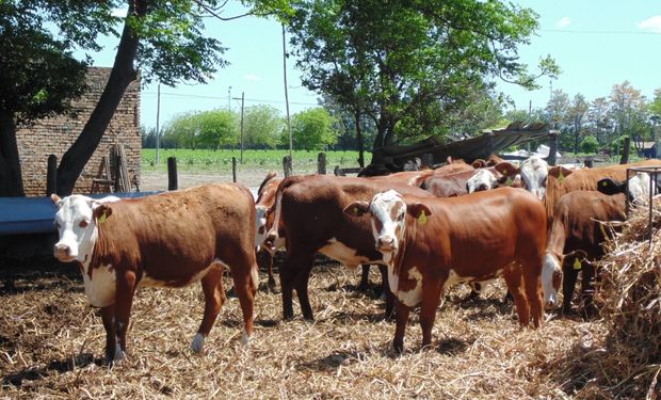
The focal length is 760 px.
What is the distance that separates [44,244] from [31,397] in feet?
21.7

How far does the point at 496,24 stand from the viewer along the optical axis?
16.1 meters

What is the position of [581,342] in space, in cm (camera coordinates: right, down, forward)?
(197, 112, 594)

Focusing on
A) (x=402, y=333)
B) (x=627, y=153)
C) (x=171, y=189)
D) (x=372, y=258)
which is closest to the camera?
(x=402, y=333)

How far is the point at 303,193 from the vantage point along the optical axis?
841 centimetres

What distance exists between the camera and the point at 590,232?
839 cm

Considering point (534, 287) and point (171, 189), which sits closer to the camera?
point (534, 287)

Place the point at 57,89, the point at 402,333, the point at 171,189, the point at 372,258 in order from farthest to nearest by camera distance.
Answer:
the point at 171,189 → the point at 57,89 → the point at 372,258 → the point at 402,333

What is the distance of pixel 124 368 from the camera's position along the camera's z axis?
6.22 meters

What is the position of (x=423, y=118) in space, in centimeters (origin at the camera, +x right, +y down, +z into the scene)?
(222, -193, 1806)

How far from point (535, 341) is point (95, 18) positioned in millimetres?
9368

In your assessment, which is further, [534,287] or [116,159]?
[116,159]

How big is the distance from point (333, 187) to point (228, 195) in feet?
5.48

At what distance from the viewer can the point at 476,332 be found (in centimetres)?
749

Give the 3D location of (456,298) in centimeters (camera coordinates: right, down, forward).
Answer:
(152, 118, 912)

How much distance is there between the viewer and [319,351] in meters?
6.95

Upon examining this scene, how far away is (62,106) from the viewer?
13.9 meters

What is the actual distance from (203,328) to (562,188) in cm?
634

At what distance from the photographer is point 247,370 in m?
6.21

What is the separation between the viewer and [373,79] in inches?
675

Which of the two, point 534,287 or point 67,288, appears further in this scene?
point 67,288

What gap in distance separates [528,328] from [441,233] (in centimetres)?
137

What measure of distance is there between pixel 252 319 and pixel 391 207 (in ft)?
5.93
